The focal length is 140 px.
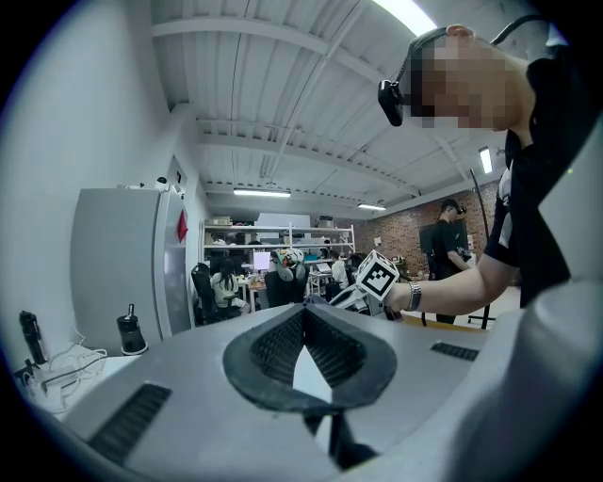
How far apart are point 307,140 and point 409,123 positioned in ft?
5.126

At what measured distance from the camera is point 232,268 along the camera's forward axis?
206.2cm

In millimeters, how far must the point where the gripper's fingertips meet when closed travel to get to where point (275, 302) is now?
1522

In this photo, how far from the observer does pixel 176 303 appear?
55.8 cm

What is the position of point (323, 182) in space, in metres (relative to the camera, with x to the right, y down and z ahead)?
(0.514, -1.332, 3.342)

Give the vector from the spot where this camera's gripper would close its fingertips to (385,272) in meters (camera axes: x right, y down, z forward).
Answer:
(0.153, 0.017, 0.139)

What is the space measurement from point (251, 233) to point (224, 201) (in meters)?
1.102

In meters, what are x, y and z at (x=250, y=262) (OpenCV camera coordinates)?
(-1.201, 0.591, 3.129)

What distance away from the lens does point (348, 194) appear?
406.6 cm

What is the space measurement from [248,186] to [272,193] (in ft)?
3.172

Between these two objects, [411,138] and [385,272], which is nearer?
[385,272]

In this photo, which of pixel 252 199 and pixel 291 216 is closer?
pixel 252 199

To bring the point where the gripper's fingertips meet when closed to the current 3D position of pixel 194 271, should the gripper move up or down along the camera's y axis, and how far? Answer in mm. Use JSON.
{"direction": "down", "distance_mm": 431}

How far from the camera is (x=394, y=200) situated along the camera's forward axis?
431.3 centimetres

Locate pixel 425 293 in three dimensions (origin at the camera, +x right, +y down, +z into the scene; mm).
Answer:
(255, 119, 231)

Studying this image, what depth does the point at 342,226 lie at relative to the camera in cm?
472.3

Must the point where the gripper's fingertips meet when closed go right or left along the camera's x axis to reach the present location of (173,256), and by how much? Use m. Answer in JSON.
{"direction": "left", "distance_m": 0.662}

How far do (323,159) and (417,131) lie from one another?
5.315 feet

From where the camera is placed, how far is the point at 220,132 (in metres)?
1.604

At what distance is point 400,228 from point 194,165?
547.1 centimetres

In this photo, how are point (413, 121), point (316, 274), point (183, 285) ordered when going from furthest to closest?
point (316, 274), point (413, 121), point (183, 285)

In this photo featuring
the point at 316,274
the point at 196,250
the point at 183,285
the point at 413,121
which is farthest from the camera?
the point at 316,274

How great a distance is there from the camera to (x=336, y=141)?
1.995 meters

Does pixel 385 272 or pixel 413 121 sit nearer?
pixel 385 272

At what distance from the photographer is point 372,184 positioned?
3.417 metres

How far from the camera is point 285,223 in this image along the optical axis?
4.138m

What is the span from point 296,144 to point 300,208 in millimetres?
2083
